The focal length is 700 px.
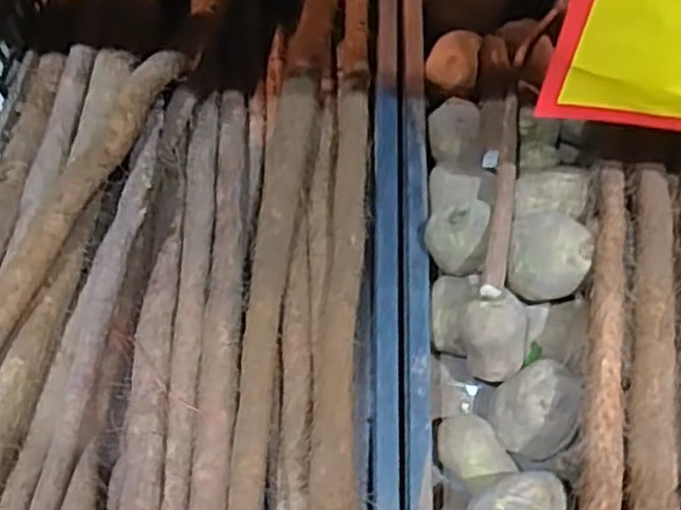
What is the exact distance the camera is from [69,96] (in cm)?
66.3

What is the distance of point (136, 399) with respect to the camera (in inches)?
23.07

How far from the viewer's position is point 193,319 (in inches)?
25.68

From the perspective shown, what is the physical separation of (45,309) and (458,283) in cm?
37.1

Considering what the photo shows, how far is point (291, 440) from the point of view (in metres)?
0.609

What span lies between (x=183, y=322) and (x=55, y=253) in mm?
132

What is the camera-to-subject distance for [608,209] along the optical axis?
0.629 metres

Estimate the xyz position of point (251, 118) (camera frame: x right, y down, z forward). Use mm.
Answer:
(-102, -145, 806)

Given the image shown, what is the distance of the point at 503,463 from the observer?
624mm

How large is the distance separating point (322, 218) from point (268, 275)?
10.3 cm

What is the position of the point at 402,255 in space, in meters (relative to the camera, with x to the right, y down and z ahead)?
(0.056, 0.005, 0.681)

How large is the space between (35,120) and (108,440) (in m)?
0.307

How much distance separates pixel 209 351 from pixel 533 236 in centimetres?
30.2

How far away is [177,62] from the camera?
693 mm

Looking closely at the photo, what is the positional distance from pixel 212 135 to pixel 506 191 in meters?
0.312

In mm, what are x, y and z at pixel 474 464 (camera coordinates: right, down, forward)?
(117, 187, 609)

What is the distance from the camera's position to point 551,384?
1.981 feet

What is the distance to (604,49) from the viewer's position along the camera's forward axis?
51.5 centimetres
